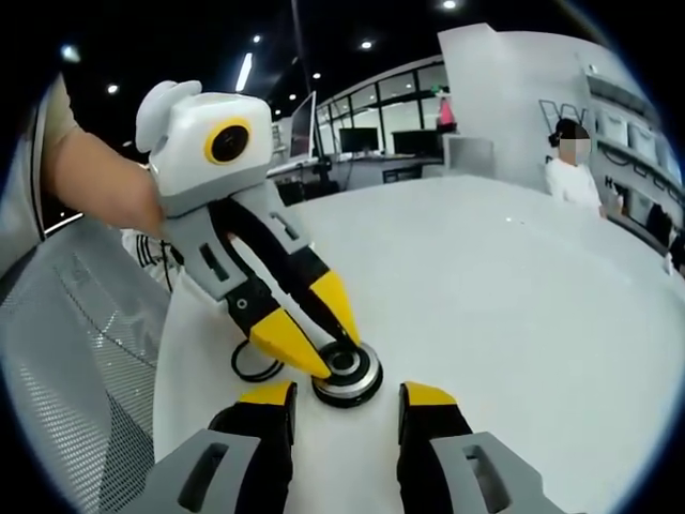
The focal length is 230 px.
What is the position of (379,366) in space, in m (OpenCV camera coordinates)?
(0.020, 0.057, 0.126)

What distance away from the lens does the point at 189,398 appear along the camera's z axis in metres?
0.121

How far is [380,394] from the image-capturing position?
125mm

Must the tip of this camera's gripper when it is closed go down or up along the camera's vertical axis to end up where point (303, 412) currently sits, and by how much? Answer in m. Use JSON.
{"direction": "down", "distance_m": 0.025}

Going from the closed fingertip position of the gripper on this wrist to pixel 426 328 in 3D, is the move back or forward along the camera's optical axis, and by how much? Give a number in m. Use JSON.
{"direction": "forward", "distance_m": 0.043}

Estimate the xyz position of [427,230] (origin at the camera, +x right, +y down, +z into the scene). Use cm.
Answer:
(13.0, -6.4, 33.8)

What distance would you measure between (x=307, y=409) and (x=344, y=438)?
1.18 inches

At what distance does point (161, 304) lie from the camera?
235 mm

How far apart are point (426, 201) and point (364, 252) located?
29.6 cm

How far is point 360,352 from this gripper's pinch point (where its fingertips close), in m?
0.014

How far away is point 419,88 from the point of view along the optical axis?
235.3cm

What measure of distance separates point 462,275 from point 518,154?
2.106m

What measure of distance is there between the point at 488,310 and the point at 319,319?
0.489 ft

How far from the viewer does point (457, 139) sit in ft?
4.266

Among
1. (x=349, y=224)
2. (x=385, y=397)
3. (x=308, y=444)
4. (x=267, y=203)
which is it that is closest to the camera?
(x=308, y=444)

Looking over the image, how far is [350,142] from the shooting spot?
2223 millimetres

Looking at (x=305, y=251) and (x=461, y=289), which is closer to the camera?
(x=305, y=251)

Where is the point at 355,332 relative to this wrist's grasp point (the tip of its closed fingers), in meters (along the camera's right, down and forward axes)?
(0.002, -0.025, 0.007)

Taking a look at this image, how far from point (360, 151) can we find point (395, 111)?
57.51 inches

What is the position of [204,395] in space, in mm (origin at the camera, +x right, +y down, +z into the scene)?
(-104, 92, 126)

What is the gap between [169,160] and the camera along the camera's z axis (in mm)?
73

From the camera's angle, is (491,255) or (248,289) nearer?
(248,289)

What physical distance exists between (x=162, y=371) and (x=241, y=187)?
0.178 metres

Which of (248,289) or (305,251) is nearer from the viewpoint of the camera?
(248,289)

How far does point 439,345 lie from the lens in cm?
15.2

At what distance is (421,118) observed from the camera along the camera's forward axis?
2.612 m

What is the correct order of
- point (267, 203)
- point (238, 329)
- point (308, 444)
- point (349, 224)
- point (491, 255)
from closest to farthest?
point (308, 444), point (267, 203), point (238, 329), point (491, 255), point (349, 224)
